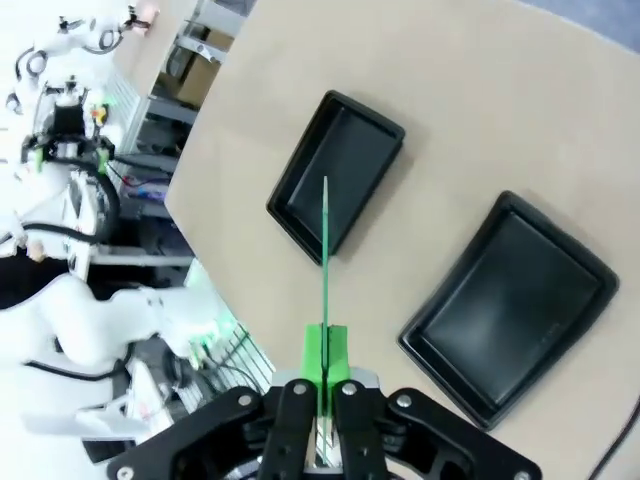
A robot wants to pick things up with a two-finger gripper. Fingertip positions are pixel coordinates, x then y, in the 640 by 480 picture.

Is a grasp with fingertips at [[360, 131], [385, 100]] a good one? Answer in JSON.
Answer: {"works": true}

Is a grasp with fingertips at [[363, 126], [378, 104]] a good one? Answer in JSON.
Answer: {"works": true}

